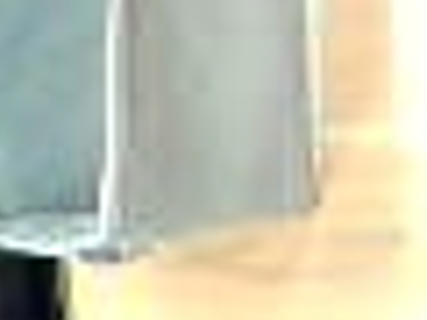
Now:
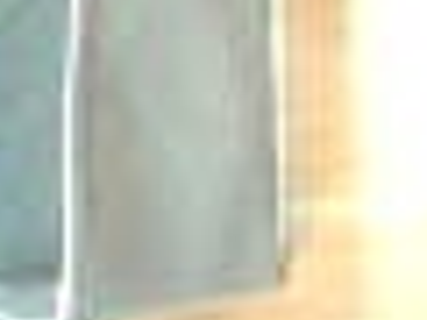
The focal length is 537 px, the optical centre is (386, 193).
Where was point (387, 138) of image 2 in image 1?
[422, 68]
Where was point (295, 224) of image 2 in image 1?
[327, 150]
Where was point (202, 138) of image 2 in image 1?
[238, 64]
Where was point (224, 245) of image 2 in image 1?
[257, 170]
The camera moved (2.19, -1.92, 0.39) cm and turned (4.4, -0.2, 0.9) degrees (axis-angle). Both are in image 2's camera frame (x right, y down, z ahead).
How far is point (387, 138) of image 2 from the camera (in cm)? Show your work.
In image 1: (422, 68)
Lens distortion: small
With the camera's turn undone = (422, 68) rotated by (-4.4, 0.2, -0.9) degrees = (422, 110)
Parallax in x = 422 - 387 = 35 px
Pixels from centre = 422 - 386 = 36 px
Depth = (focal length · move right - pixels from centre · move ahead) / parallax = (537 · 2.19 - 36 · 0.39) / 35 = (1176.03 - 14.04) / 35 = 1161.99 / 35 = 33.2 cm
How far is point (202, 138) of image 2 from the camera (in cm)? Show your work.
In image 1: (238, 64)
Lens distortion: too large to triangulate
Estimated depth ≈ 31.2 cm
